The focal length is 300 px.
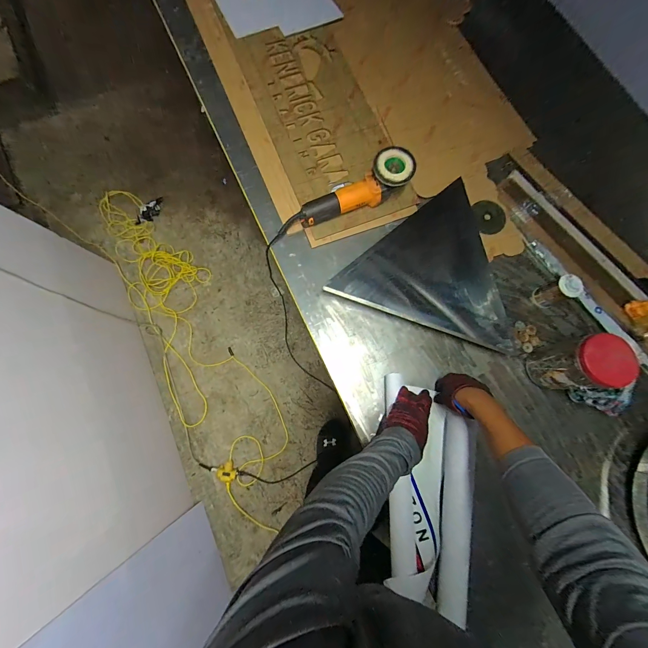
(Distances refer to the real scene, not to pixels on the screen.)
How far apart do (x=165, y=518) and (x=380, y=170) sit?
1387mm

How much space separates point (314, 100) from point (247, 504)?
1.539 meters

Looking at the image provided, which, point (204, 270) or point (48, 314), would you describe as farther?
point (204, 270)

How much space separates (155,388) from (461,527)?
1.325 m

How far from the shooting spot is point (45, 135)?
1.751 meters

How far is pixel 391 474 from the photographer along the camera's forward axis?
46.3 cm

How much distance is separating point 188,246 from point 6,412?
3.330 feet

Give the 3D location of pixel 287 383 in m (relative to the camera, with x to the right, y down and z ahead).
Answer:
(-0.178, 0.289, 1.437)

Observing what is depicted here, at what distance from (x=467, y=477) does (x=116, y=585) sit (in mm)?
1052

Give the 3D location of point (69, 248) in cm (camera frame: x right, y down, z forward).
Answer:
(-109.7, -32.5, 128.3)

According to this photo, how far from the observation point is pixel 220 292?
1516 millimetres

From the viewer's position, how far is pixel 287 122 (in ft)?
2.747

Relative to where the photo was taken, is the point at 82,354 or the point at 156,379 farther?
the point at 156,379

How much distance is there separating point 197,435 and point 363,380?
101.9 cm

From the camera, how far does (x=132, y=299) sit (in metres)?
1.500

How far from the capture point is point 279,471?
1.356 m

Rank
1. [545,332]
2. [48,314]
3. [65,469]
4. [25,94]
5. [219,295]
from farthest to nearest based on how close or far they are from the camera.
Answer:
1. [25,94]
2. [219,295]
3. [48,314]
4. [65,469]
5. [545,332]

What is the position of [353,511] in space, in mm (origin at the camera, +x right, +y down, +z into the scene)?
(35, 226, 360)

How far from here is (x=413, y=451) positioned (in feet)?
1.718

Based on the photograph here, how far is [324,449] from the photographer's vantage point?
137.5 centimetres

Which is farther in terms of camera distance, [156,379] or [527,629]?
[156,379]

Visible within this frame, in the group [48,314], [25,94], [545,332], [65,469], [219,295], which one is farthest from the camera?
[25,94]

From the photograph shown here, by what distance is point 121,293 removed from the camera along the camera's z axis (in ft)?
4.902
